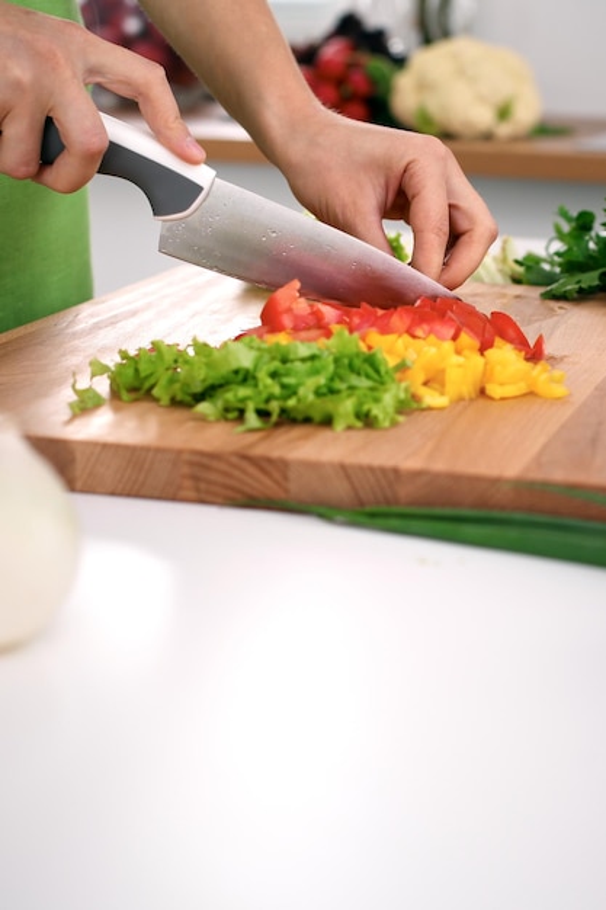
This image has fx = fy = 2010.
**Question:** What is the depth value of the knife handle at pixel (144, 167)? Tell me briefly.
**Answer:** 129 centimetres from the camera.

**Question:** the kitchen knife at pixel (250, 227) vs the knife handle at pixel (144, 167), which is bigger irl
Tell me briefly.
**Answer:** The kitchen knife comes out bigger.

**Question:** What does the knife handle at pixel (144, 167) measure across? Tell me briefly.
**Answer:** I'd say 3 centimetres.

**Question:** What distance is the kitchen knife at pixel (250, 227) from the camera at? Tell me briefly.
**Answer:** Close to 135 centimetres.

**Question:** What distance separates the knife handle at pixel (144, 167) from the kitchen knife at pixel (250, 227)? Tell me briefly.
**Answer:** They're about 10 centimetres apart.

